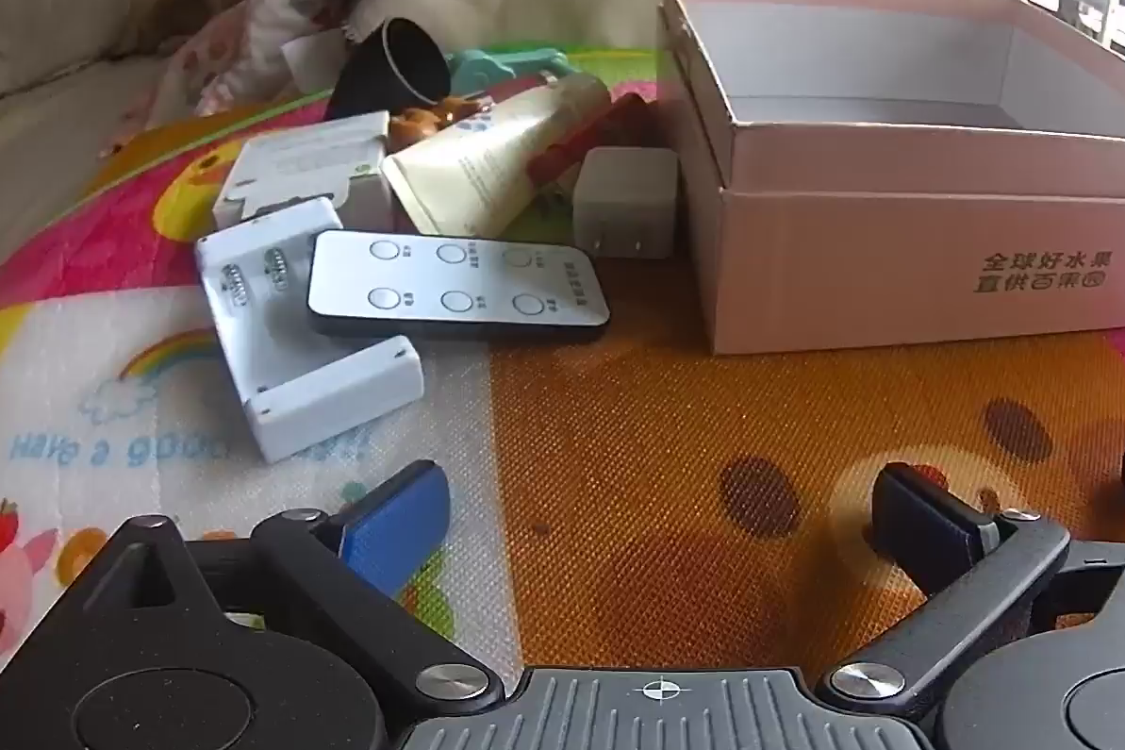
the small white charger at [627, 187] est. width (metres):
0.033
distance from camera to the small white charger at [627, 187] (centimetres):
23.1
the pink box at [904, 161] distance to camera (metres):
0.162
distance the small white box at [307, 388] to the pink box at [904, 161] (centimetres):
15.5
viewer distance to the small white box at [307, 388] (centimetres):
15.6
